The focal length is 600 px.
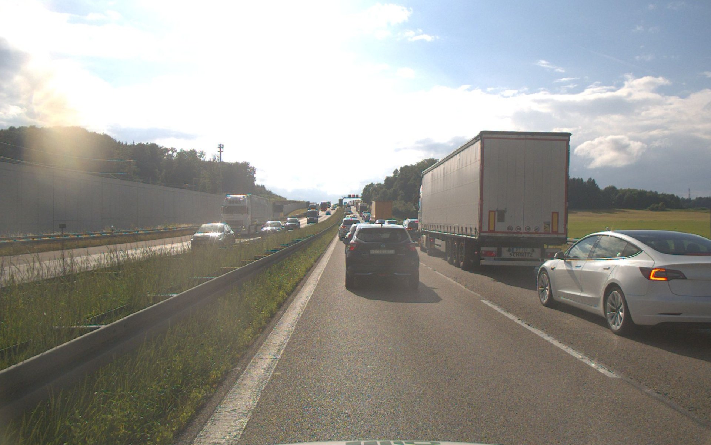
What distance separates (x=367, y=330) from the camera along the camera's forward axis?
28.2ft

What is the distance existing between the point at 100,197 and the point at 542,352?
59614mm

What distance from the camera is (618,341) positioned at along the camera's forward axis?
782 cm

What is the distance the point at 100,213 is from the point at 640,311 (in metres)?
59.4

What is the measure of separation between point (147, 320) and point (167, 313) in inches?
33.0

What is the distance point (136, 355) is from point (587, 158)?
1490cm

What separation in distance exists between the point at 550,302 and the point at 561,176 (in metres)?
6.86

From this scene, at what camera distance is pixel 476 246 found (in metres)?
19.4

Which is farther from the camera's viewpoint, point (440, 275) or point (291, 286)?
point (440, 275)

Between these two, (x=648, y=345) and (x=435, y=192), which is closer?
(x=648, y=345)

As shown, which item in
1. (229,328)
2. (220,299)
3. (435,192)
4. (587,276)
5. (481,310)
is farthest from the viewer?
(435,192)

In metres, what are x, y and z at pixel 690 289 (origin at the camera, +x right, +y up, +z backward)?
(4.28, -0.88, -7.77)

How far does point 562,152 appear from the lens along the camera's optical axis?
17152mm

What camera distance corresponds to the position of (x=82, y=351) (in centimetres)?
390

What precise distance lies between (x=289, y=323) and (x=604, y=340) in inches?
175

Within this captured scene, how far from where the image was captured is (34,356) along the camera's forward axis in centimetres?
353

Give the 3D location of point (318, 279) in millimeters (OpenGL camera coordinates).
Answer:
(-1146, -1539, -15946)

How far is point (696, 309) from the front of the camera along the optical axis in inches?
304

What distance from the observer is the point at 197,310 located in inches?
278

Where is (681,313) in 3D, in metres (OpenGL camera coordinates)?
(4.13, -1.16, -7.71)

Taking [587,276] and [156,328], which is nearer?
[156,328]

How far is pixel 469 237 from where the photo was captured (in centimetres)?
1930

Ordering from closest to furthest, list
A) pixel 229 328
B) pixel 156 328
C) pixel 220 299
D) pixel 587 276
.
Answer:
pixel 156 328 → pixel 229 328 → pixel 220 299 → pixel 587 276
